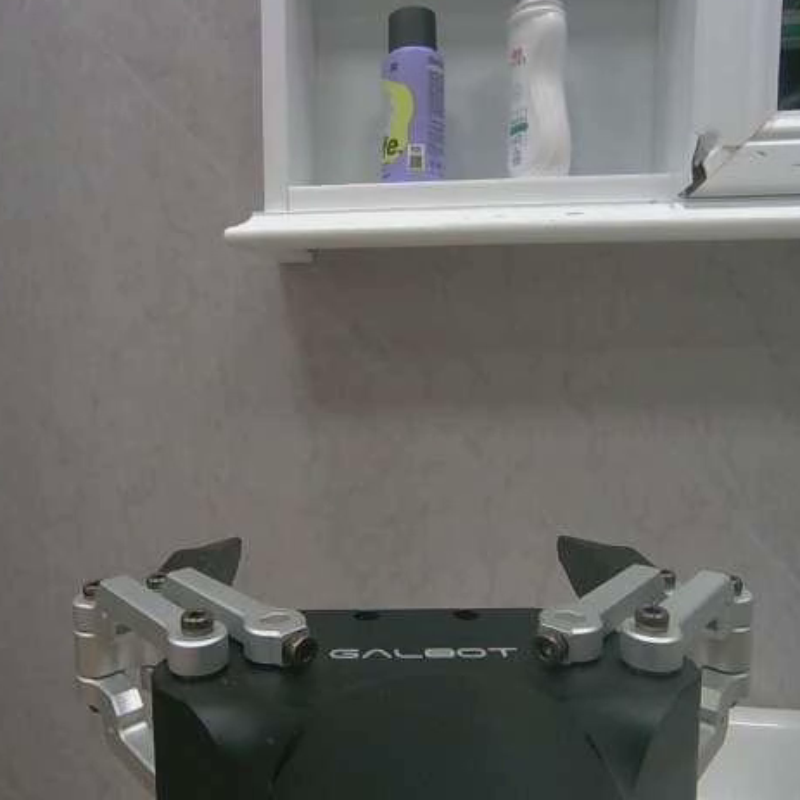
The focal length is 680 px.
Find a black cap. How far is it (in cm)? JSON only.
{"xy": [410, 23], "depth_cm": 46.2}
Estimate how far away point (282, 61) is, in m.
0.458
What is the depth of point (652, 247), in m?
0.526
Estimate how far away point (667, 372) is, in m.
0.533
